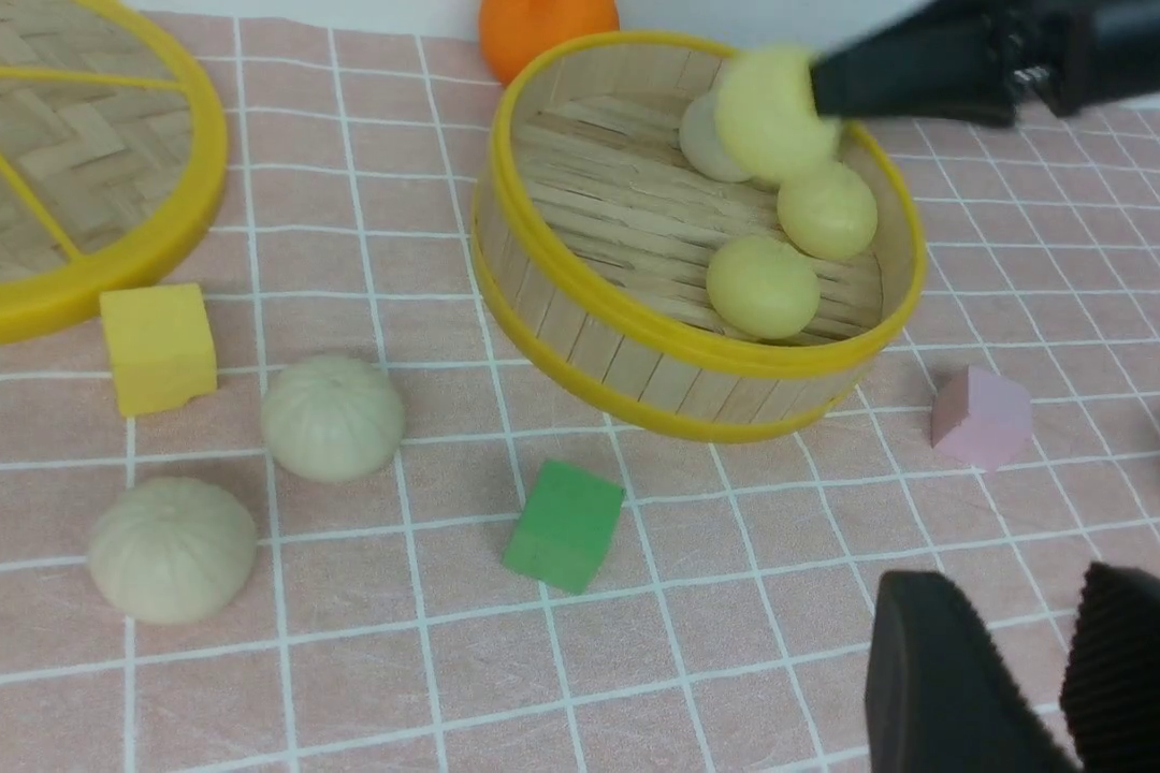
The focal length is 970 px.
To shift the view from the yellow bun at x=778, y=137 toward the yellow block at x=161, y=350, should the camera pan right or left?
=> left
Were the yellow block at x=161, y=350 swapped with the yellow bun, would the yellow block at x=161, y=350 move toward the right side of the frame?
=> yes
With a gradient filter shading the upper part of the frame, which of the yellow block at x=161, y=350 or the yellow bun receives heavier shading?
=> the yellow bun
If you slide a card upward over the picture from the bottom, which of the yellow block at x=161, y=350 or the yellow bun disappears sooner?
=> the yellow block
